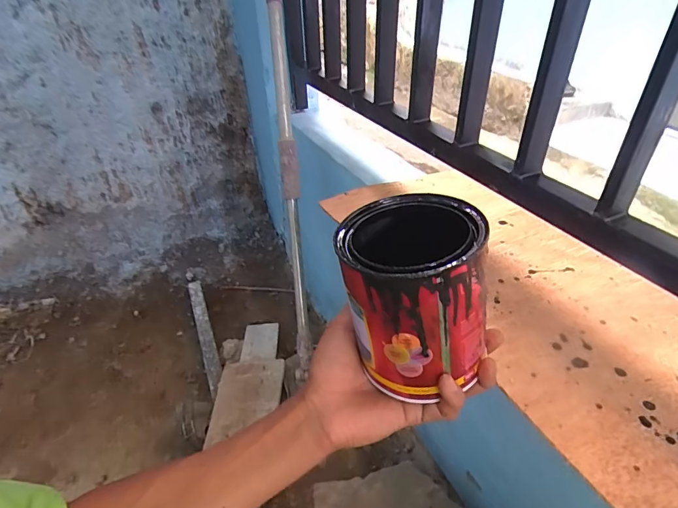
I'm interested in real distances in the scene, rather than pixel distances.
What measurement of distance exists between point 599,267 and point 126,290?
1.149m

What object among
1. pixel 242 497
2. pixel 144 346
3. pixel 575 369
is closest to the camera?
pixel 242 497

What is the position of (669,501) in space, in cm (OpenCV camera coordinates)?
(23.4, 17.5, 29.4)

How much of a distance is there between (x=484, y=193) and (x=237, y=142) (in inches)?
34.35

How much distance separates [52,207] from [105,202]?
13.1cm

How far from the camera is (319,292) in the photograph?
1.133m

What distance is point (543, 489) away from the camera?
1.823ft

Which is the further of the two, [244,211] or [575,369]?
[244,211]

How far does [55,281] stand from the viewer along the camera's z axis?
117.7cm

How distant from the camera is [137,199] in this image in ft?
4.169

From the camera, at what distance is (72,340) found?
104.2 cm

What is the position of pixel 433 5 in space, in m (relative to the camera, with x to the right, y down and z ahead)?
(0.116, -0.305, 0.511)

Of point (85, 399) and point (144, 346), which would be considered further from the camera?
point (144, 346)

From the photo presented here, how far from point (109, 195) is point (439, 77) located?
2034 millimetres

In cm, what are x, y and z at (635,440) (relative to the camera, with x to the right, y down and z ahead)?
(23.8, 15.0, 33.4)

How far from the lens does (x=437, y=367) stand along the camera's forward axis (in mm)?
292

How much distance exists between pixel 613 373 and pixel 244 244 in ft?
3.772

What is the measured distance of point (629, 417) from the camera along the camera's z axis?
1.149 ft

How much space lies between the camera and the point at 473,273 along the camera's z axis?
0.865ft

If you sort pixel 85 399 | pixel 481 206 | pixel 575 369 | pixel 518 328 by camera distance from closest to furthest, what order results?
pixel 575 369
pixel 518 328
pixel 481 206
pixel 85 399

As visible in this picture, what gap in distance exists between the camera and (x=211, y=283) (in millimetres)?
1223

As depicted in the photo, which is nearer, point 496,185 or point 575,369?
point 575,369

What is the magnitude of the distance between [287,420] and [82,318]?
102.2 centimetres
